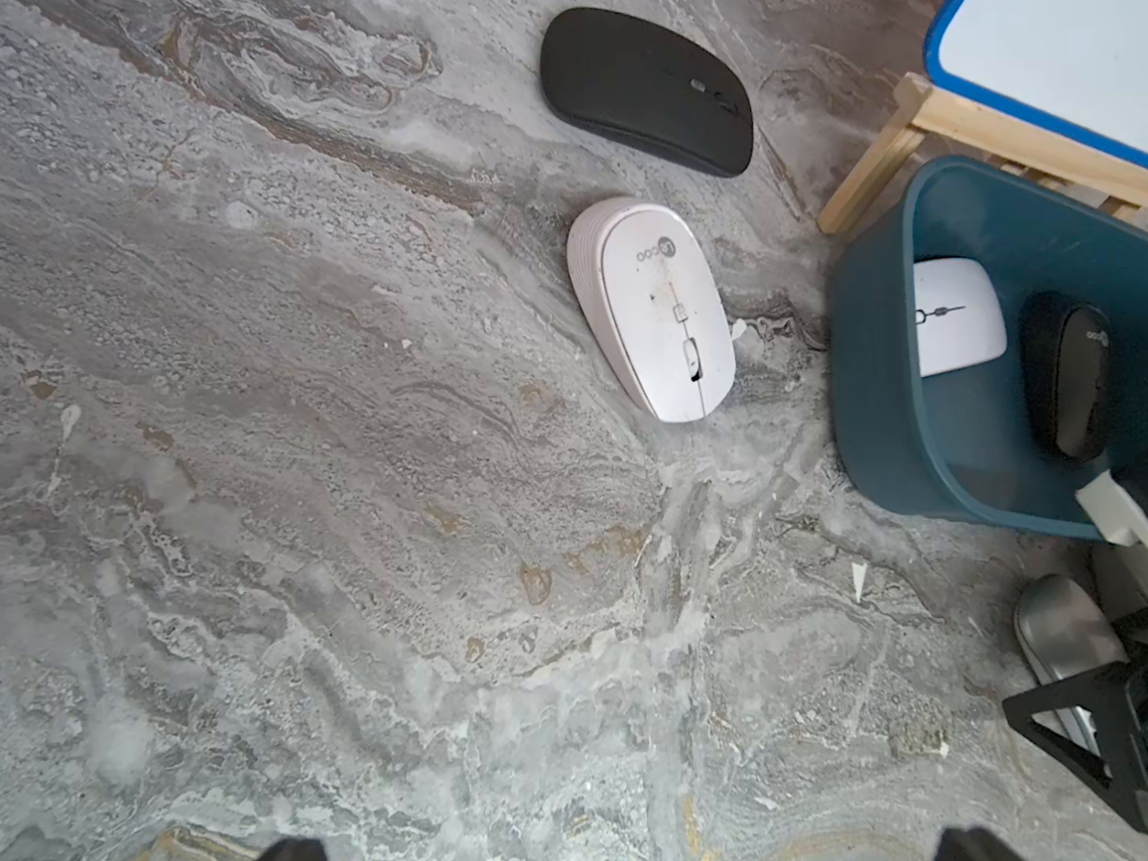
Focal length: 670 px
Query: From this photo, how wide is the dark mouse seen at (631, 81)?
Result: Approximately 2.3 inches.
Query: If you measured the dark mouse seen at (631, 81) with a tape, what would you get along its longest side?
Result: Approximately 4.2 inches.
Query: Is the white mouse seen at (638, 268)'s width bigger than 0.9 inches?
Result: Yes.
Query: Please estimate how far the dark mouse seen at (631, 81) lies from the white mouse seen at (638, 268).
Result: Approximately 3.6 inches.
